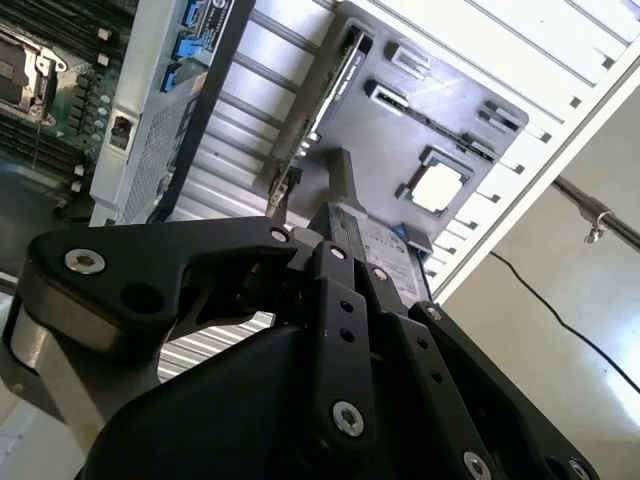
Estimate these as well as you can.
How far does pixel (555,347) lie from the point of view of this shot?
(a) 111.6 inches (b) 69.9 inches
(b)
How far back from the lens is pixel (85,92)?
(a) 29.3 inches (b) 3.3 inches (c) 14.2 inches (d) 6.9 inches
(c)
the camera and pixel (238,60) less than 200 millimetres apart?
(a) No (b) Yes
(a)
